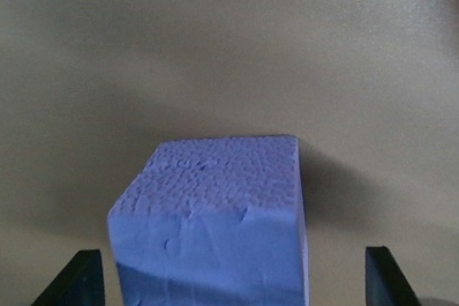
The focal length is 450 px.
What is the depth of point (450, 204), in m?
0.184
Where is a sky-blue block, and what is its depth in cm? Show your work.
Pixel: (207, 229)
Edge pixels: (114, 258), (306, 250)
Apparent size = sqrt((306 - 114)**2 + (258 - 250)**2) = 192 px
Actual size ~ 5.5 cm
Depth = focal length * actual size / apparent size = 450 * 5.5 / 192 = 12.9 cm
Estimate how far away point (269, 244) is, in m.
0.123
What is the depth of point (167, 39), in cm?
17.6
